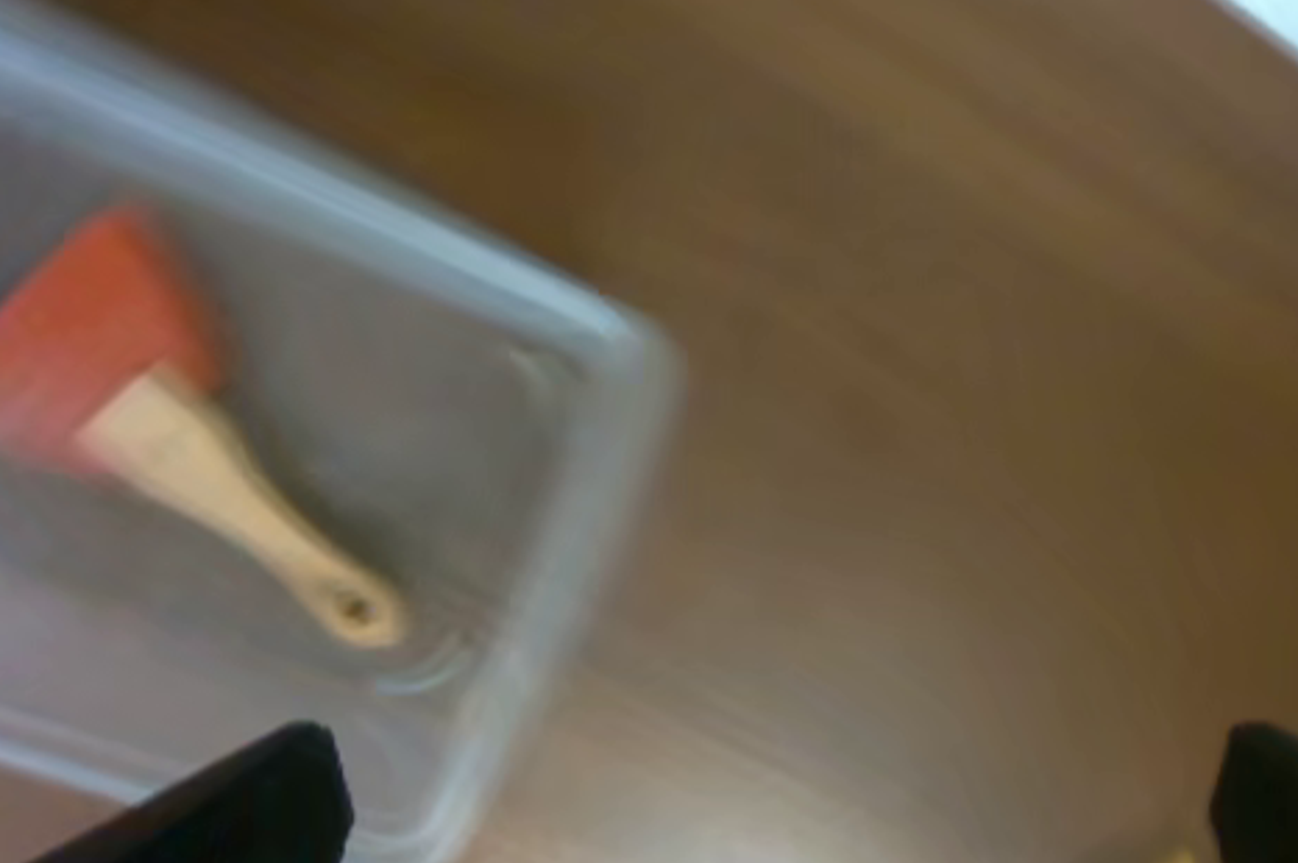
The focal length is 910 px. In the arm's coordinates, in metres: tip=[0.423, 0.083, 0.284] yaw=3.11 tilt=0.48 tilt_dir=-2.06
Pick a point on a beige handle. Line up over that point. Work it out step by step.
Beige handle: pixel (160, 438)
Where the gripper would land: (614, 521)
Error right in the picture ≈ -0.164 m
Error up in the picture ≈ 0.034 m
Picture right, in the arm's axes = (cos(yaw), sin(yaw)) = (cos(3.11), sin(3.11)) = (-1.000, 0.032)
Picture up, in the arm's axes = (-sin(yaw), cos(yaw)) = (-0.032, -1.000)
Move = error right × picture right + error up × picture up = -0.164 × (-1.000, 0.032) + 0.034 × (-0.032, -1.000) = (0.163, -0.039) m
New position = tip + move = (0.423, 0.083) + (0.163, -0.039) = (0.586, 0.044) m
Distance to move = √(0.163² + (-0.039)²) = 0.168 m
Already lined up (within 0.02 m)? 0.168 ≥ 0.02, so no
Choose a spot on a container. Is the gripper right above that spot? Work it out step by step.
Container: pixel (452, 393)
Where the gripper would land: (614, 521)
Error right in the picture ≈ -0.066 m
Error up in the picture ≈ 0.053 m
Picture right, in the arm's axes = (cos(yaw), sin(yaw)) = (cos(3.11), sin(3.11)) = (-1.000, 0.032)
Picture up, in the arm's axes = (-sin(yaw), cos(yaw)) = (-0.032, -1.000)
Move = error right × picture right + error up × picture up = -0.066 × (-1.000, 0.032) + 0.053 × (-0.032, -1.000) = (0.064, -0.055) m
New position = tip + move = (0.423, 0.083) + (0.064, -0.055) = (0.487, 0.028) m
Distance to move = √(0.064² + (-0.055)²) = 0.084 m
Lined up (within 0.02 m)? 0.084 ≥ 0.02, so no
